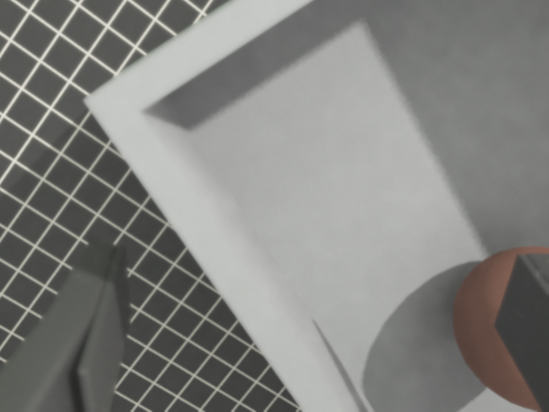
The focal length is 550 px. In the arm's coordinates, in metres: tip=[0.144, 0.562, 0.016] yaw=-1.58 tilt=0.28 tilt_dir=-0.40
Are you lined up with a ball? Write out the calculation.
Ball: at (481, 331)
Going straight down, the gripper lands at: (277, 219)
Error right in the picture ≈ 0.045 m
Error up in the picture ≈ -0.020 m
Picture right, in the arm's axes = (cos(yaw), sin(yaw)) = (cos(-1.58), sin(-1.58)) = (-0.009, -1.000)
Picture up, in the arm's axes = (-sin(yaw), cos(yaw)) = (1.000, -0.009)
Move = error right × picture right + error up × picture up = 0.045 × (-0.009, -1.000) + (-0.020) × (1.000, -0.009) = (-0.020, -0.045) m
Target = tip + move = (0.144, 0.562) + (-0.020, -0.045) = (0.124, 0.517) m
Length of the move = √((-0.020)² + (-0.045)²) = 0.049 m
Lined up (within 0.02 m)? 0.049 ≥ 0.02, so no
